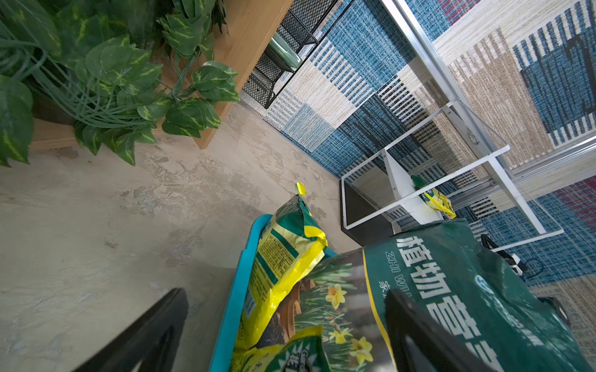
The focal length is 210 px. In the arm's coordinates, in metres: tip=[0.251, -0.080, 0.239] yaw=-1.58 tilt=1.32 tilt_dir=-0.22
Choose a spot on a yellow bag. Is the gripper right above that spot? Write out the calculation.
Yellow bag: at (292, 242)
Spot straight below the gripper: (152, 355)
Gap right in the picture ≈ 0.064 m
Gap up in the picture ≈ 0.080 m
Picture right, in the arm's axes = (cos(yaw), sin(yaw)) = (cos(-1.58), sin(-1.58)) = (-0.009, -1.000)
Picture up, in the arm's axes = (-sin(yaw), cos(yaw)) = (1.000, -0.009)
Move = gap right · picture right + gap up · picture up = 0.064 · (-0.009, -1.000) + 0.080 · (1.000, -0.009) = (0.079, -0.065) m
Target = tip + move = (0.251, -0.080) + (0.079, -0.065) = (0.330, -0.145) m
Distance to move = √(0.079² + (-0.065)²) = 0.102 m
Lined up (within 0.02 m)? 0.102 ≥ 0.02, so no
